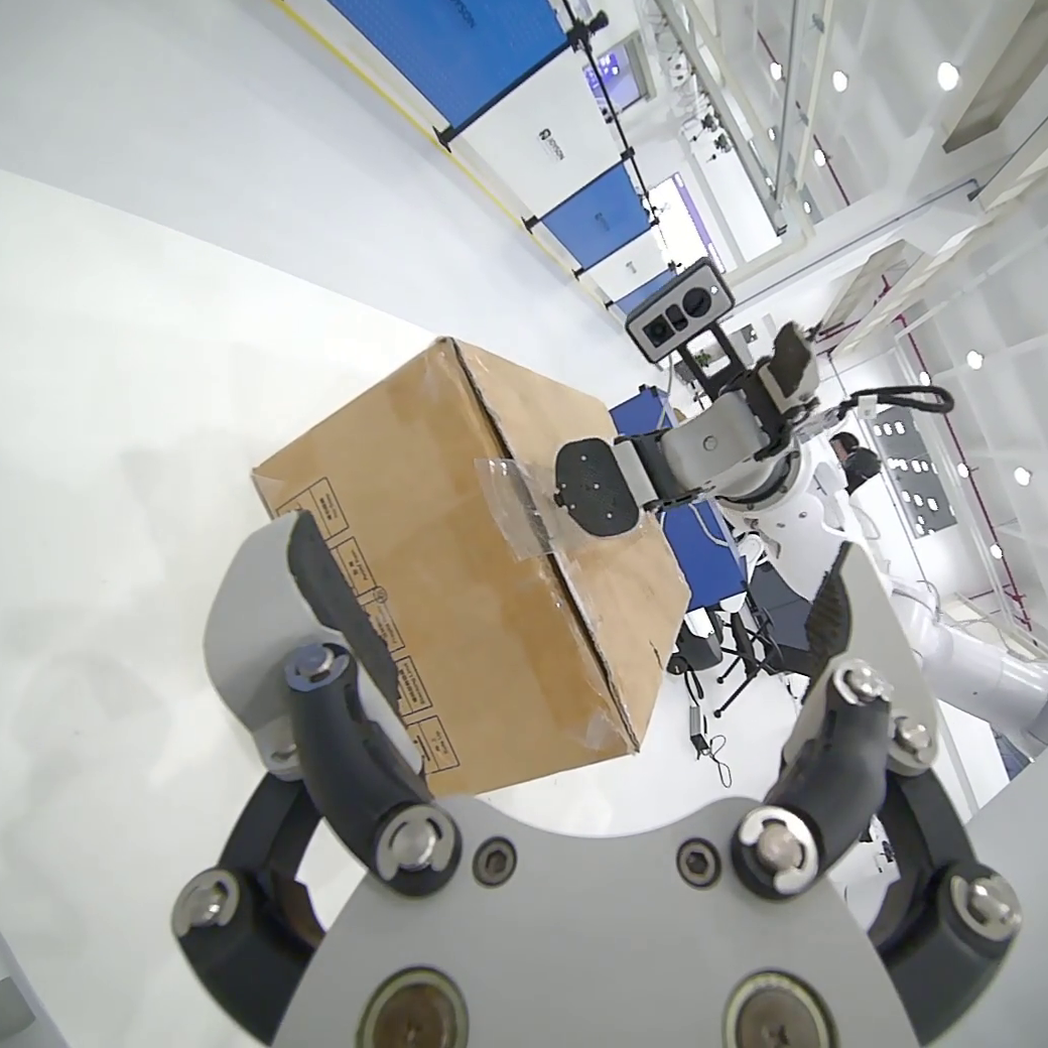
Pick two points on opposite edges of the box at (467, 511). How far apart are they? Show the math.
True span ≈ 23.5 cm
Edge pixels: (388, 377), (612, 757)
Span in pixels = √((612 - 388)² + (757 - 377)²) = 441 px
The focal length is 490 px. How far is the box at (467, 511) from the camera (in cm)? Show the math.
Distance = focal length · true span / span in pixels = 490 · 23.5 / 441 = 26.1 cm
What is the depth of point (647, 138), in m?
5.702
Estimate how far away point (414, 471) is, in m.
0.262
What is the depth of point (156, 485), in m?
0.244
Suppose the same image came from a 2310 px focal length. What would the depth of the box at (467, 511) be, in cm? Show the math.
Distance = focal length · true span / span in pixels = 2310 · 23.5 / 441 = 123.1 cm
